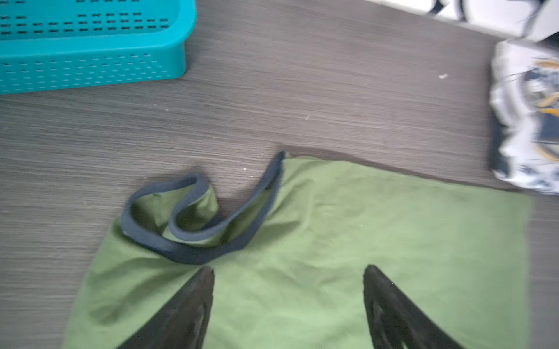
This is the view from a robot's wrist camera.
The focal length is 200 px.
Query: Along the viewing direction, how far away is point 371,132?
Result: About 292 mm from the camera.
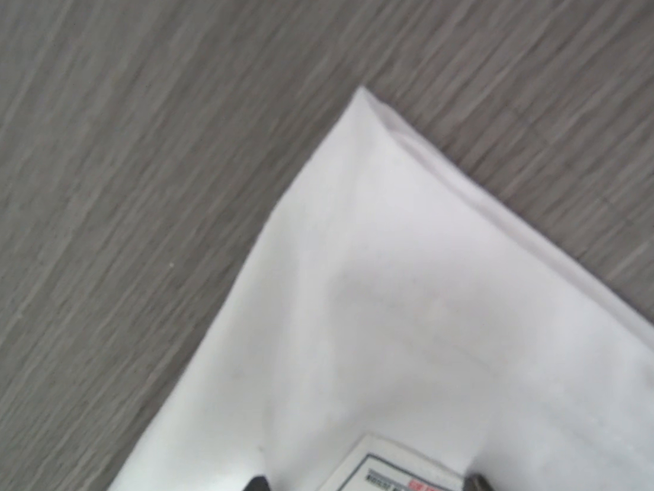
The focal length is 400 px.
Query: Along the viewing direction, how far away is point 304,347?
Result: About 98 mm from the camera.
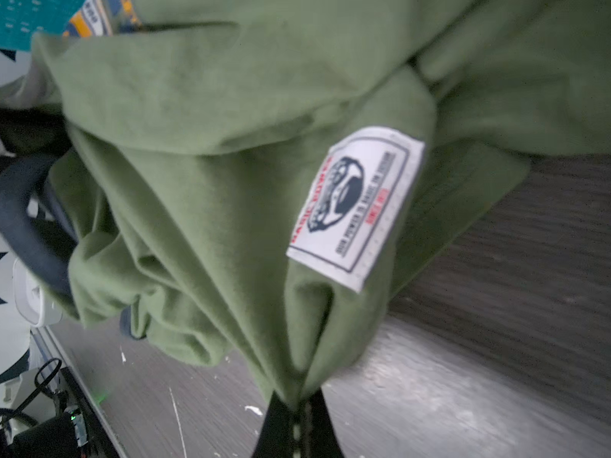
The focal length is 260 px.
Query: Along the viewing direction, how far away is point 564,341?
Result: About 93 mm from the camera.
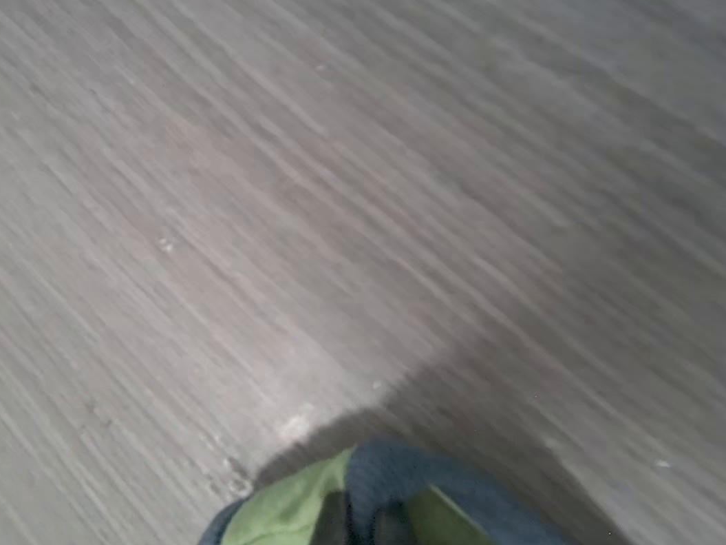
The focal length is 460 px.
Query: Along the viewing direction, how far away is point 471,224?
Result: About 108 mm from the camera.
